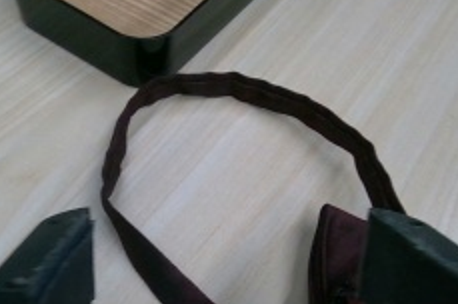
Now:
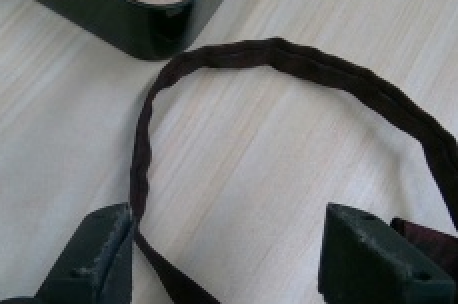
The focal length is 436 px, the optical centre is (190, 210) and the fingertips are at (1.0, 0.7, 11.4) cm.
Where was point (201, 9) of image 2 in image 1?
[176, 47]
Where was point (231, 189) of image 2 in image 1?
[189, 181]
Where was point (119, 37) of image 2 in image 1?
[114, 68]
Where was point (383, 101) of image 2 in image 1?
[319, 121]
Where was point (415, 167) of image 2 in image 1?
[350, 177]
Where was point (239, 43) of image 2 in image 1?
[203, 74]
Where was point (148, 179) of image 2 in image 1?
[122, 169]
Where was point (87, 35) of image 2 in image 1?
[90, 68]
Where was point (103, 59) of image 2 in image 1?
[100, 84]
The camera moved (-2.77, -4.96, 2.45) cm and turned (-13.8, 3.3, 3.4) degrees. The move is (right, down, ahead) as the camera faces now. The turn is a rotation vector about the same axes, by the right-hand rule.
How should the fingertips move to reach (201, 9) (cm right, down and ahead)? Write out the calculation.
Match in image 1: (176, 47)
Lens distortion: small
Without the rotation = (176, 47) rotated by (13.8, -3.3, -3.4) degrees = (133, -86)
Disparity in y = -86 - 9 = -95 px
Pixels from centre = -86 - 210 = -296 px
Depth = (focal length · move down - pixels from centre · move ahead) / disparity = (436 · (-4.96) - (-296) · 2.45) / (-95) = (-2162.56 - (-725.2)) / (-95) = -1437.36 / (-95) = 15.1 cm
Right of the camera = (x - centre x) · depth / focal length = (201 - 190) · 15.1 / 436 = 0.4 cm
Down from the camera = (y - centre y) · depth / focal length = (9 - 210) · 15.1 / 436 = -7.0 cm
Offset = (right, down, depth) - fingertips = (0.4, -7.0, 15.1) - (1.0, 0.7, 11.4) = (-0.6, -7.7, 3.7) cm
Between the fingers? no
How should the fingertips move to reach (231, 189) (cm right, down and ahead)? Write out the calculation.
Match in image 1: (189, 181)
Lens distortion: small
Without the rotation = (189, 181) rotated by (13.8, -3.3, -3.4) degrees = (158, 72)
Disparity in y = 72 - 189 = -117 px
Pixels from centre = 72 - 210 = -138 px
Depth = (focal length · move down - pixels from centre · move ahead) / disparity = (436 · (-4.96) - (-138) · 2.45) / (-117) = (-2162.56 - (-338.1)) / (-117) = -1824.46 / (-117) = 15.6 cm
Right of the camera = (x - centre x) · depth / focal length = (231 - 190) · 15.6 / 436 = 1.5 cm
Down from the camera = (y - centre y) · depth / focal length = (189 - 210) · 15.6 / 436 = -0.8 cm
Offset = (right, down, depth) - fingertips = (1.5, -0.8, 15.6) - (1.0, 0.7, 11.4) = (0.5, -1.5, 4.2) cm
Between the fingers? no
